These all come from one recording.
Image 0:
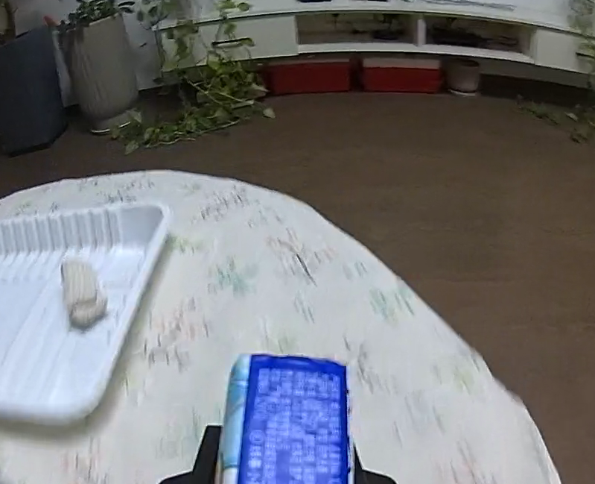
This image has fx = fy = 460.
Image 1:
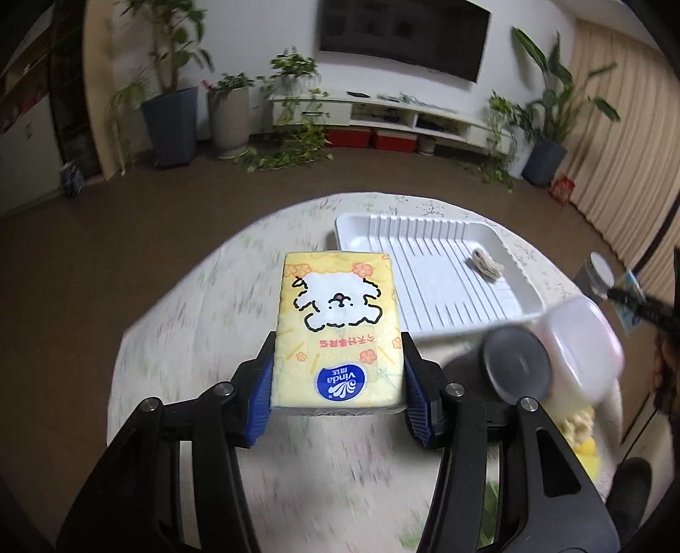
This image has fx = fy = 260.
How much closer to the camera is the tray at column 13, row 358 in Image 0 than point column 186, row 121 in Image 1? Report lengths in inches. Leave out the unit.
40.5
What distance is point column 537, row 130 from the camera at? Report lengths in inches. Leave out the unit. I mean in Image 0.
62.8
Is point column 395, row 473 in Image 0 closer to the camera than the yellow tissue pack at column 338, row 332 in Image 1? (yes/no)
No
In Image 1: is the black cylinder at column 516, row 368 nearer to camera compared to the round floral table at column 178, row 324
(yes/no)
Yes
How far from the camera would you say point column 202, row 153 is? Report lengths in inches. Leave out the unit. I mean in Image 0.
60.4
